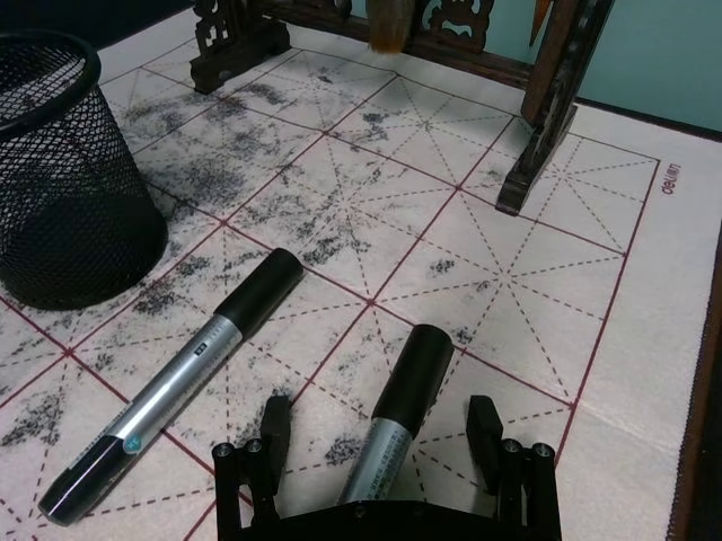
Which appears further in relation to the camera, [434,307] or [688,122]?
[688,122]

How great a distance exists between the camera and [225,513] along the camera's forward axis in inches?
4.69

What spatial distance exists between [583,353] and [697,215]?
5.08 inches

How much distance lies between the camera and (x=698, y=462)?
0.169m

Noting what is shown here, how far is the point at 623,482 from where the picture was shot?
0.166m

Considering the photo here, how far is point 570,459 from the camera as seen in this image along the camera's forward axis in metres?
0.171

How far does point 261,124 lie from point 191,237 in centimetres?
11.3

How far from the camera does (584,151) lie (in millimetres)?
295

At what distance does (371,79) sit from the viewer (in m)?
0.357

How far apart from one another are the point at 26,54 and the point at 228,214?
0.117 m

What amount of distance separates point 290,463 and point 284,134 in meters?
0.220

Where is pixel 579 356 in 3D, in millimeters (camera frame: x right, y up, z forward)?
(100, -39, 199)

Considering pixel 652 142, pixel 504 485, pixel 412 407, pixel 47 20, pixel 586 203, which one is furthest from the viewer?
pixel 47 20

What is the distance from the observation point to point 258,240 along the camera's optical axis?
0.811 feet

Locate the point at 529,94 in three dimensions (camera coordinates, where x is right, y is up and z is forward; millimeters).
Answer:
(97, 100, 249)

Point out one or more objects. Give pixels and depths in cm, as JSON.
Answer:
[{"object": "pen holder", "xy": [68, 169], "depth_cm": 17.5}, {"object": "mat", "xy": [508, 259], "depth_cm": 23.6}, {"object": "marker", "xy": [412, 365], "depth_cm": 17.9}]

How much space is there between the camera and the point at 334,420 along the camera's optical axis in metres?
0.182

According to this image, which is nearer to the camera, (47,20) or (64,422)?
(64,422)
